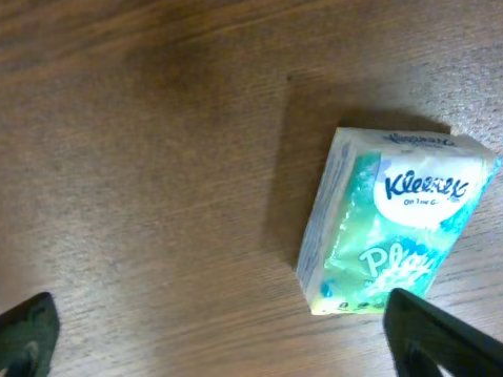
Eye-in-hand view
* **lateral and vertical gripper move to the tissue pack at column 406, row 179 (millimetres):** 60 right, 26 up
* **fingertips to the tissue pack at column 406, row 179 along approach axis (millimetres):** 30
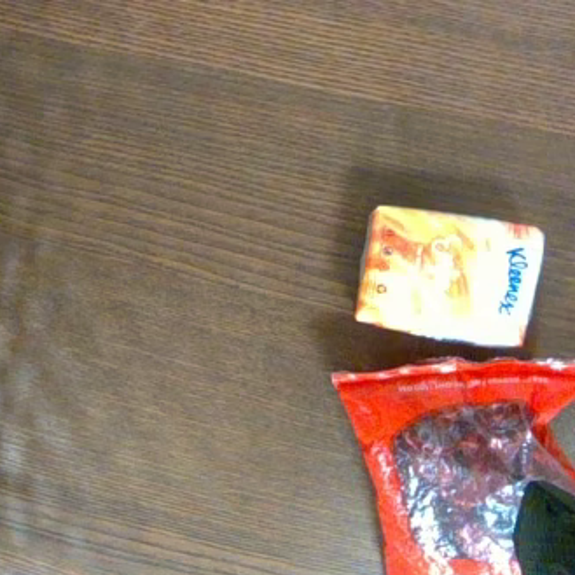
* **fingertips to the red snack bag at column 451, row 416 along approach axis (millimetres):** 135
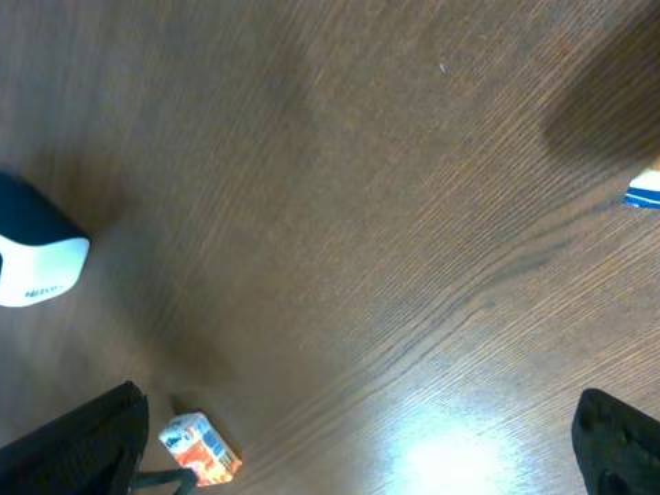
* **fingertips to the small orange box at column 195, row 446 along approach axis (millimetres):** 239
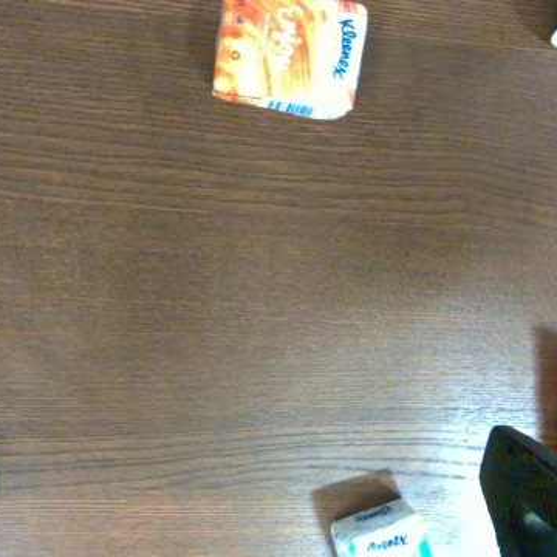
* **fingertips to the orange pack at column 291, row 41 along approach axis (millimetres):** 209
